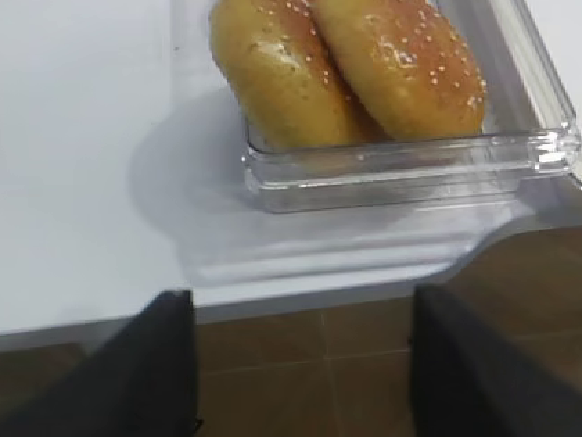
> Depth to the spot at pixel column 38, row 321, please.
29 cm
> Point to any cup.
No cup in view, so I can't say.
> depth from camera for the buns at column 351, row 57
25 cm
